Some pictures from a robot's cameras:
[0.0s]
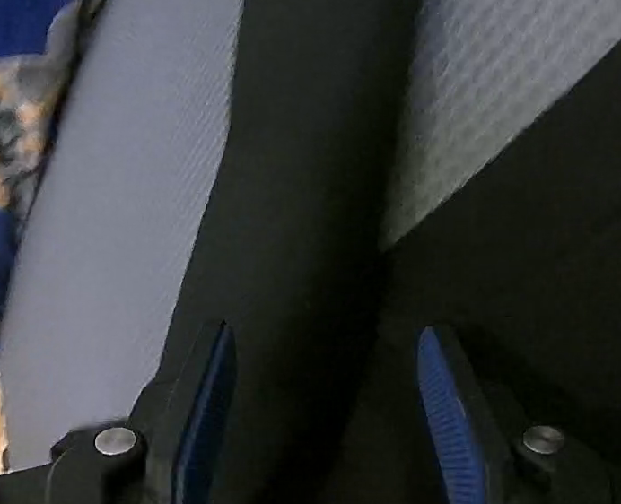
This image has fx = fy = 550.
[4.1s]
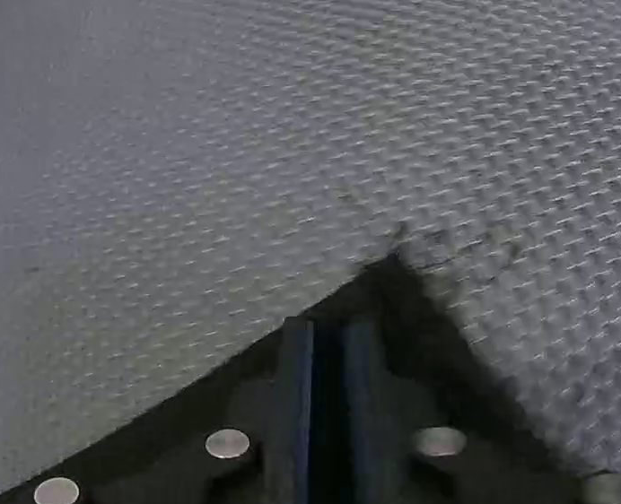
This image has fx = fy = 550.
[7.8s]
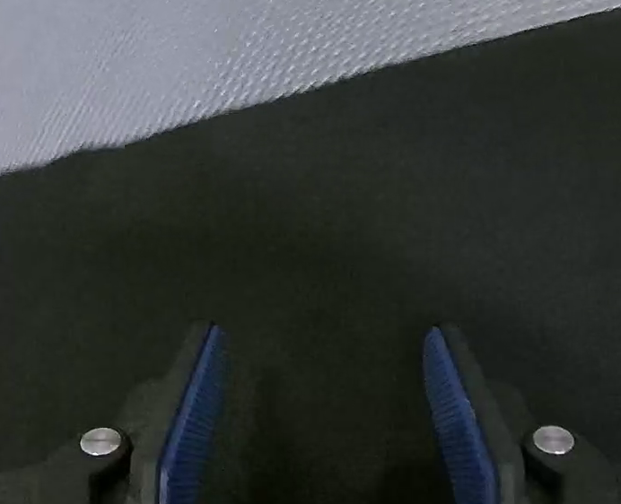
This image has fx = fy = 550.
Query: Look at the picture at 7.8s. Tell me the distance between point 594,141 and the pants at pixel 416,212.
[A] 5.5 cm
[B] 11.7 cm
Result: [A]
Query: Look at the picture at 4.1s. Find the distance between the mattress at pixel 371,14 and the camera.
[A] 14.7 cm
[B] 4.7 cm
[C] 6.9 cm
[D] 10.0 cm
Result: [A]
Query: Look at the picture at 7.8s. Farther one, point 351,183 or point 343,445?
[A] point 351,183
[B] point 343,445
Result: [A]
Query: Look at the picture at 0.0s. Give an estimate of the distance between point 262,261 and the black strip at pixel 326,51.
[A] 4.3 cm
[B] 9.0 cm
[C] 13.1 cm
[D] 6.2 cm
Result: [D]
